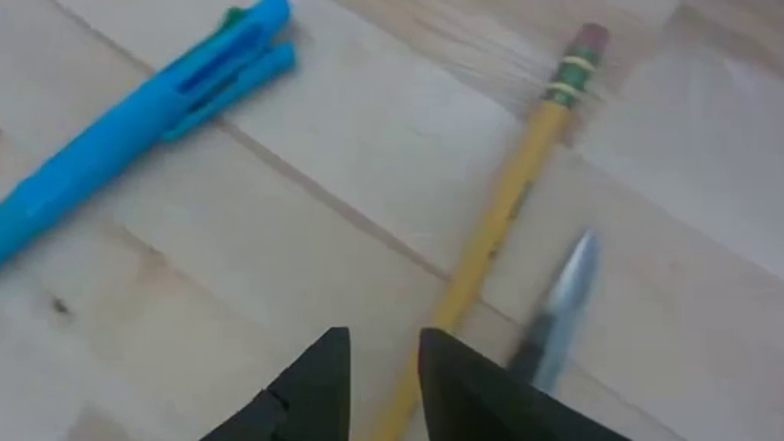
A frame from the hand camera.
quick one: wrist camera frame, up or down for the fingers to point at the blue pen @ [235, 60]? It's up.
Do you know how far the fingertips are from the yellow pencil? Looks like 7.3 cm.
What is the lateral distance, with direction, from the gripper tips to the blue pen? Roughly 3.8 cm to the left for the blue pen.
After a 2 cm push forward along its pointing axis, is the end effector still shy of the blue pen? Yes
